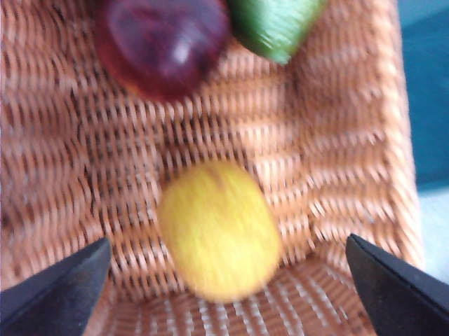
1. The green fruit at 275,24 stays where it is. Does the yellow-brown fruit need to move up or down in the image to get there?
up
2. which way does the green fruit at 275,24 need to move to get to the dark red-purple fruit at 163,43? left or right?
left
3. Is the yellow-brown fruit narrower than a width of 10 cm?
yes
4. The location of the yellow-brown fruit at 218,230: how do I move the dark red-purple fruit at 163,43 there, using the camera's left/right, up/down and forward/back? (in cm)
2.2 cm to the right; 8.0 cm down; 1.8 cm forward
